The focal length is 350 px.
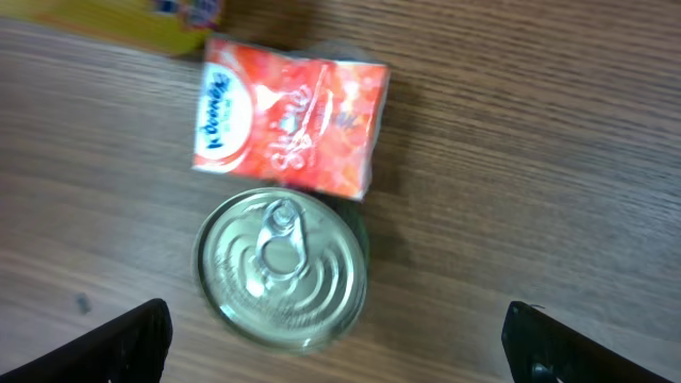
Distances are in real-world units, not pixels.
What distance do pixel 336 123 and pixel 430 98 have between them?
0.050 meters

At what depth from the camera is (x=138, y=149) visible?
0.178m

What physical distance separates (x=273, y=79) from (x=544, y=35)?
0.364ft

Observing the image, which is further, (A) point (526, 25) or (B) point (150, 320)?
(A) point (526, 25)

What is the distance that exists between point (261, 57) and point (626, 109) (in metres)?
0.149

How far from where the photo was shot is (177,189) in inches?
7.06

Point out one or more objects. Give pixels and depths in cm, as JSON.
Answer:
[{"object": "red packet", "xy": [289, 132], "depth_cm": 13.1}]

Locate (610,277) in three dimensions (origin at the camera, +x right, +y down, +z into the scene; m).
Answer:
(0.125, 0.040, 0.156)

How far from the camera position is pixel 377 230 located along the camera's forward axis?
168 millimetres

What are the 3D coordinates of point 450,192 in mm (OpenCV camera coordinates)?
(52, 1, 159)

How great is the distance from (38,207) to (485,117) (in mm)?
243

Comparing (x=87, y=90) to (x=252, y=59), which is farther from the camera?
(x=87, y=90)

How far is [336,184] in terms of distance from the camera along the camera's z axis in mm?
134

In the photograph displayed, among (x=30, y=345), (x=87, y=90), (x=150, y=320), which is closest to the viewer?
(x=150, y=320)

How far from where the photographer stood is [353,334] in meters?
0.182

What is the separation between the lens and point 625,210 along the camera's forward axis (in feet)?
0.490

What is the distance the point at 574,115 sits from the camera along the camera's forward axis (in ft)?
0.474

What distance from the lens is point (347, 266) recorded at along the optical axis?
0.136 meters
